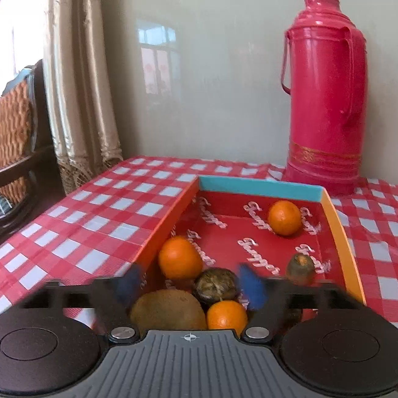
From this vantage point, how far off is the pink thermos @ (325, 104), in cm? Tell me briefly.
The camera is separated from the pink thermos @ (325, 104) by 28 centimeters.
From this vantage point, how far off is the tabletop @ (99, 220), in cm? Tell me briefly.
The camera is separated from the tabletop @ (99, 220) by 32 centimeters.
From this vantage point, how far off is the dark wrinkled fruit @ (215, 286), in cm? Tell me briefly.
The camera is separated from the dark wrinkled fruit @ (215, 286) by 17 centimeters.
From this vantage point, how far off is the brown kiwi @ (168, 311), in cm? Tell me briefly.
The camera is separated from the brown kiwi @ (168, 311) by 13 centimeters.
From this vantage point, how far off is the small orange @ (227, 312), in cm? Tell me briefly.
The camera is separated from the small orange @ (227, 312) by 14 centimeters.
From this vantage point, how far off is the box @ (340, 233), in cm? Tell me briefly.
The camera is separated from the box @ (340, 233) by 18 centimeters.
